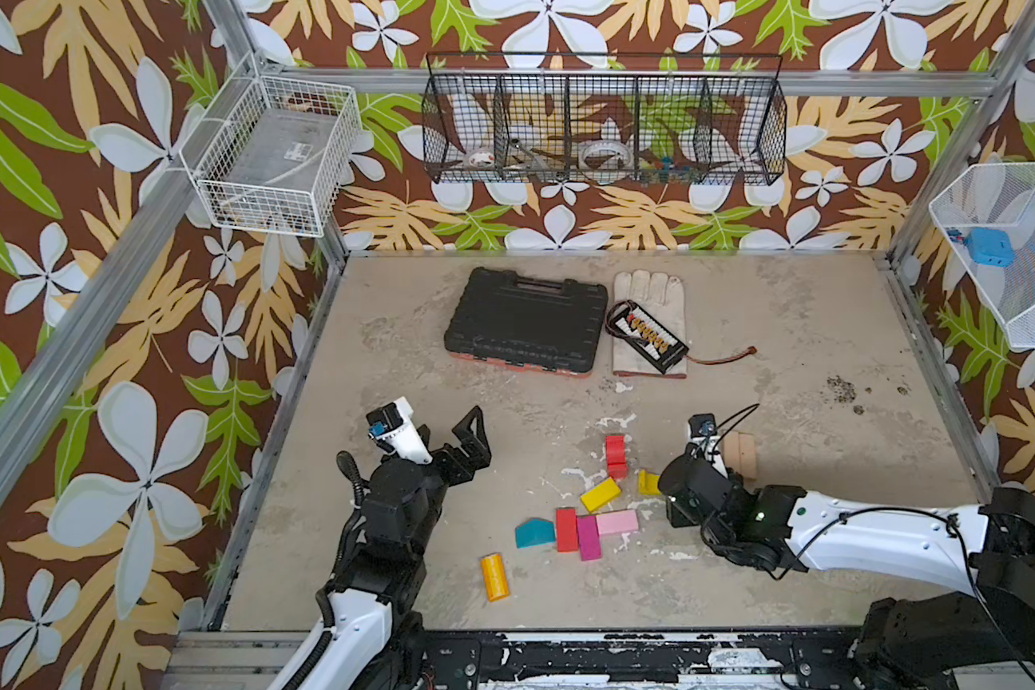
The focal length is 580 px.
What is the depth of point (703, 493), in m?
0.647
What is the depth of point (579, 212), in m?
1.189
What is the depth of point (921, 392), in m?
1.031
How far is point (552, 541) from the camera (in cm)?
85.9
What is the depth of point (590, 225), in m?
1.225
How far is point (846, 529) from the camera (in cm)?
54.9
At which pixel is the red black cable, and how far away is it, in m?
(752, 350), 1.067 m
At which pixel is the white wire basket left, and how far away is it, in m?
(275, 164), 0.864 m
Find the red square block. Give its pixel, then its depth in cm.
(566, 531), 86.3 cm
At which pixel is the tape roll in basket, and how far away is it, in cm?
(601, 153), 100.1 cm
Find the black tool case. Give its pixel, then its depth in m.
(558, 325), 1.062 m
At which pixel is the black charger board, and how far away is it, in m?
(629, 322), 1.068 m
